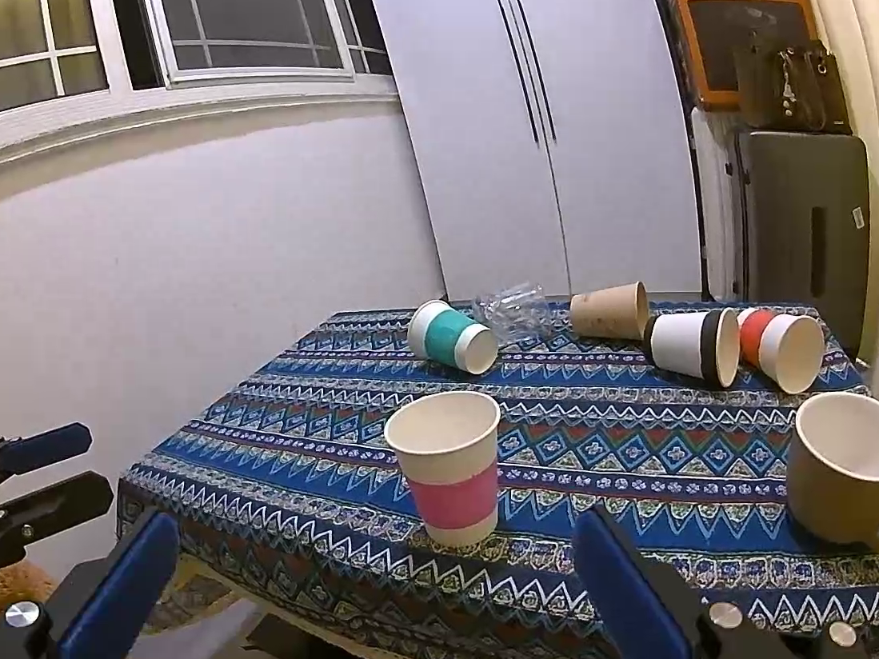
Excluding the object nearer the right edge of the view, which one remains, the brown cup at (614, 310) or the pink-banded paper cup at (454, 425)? the pink-banded paper cup
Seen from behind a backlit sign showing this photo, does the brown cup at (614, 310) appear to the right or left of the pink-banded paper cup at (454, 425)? left
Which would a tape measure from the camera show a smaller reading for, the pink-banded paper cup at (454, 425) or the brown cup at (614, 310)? the pink-banded paper cup
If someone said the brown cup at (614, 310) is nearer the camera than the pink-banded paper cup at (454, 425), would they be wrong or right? wrong
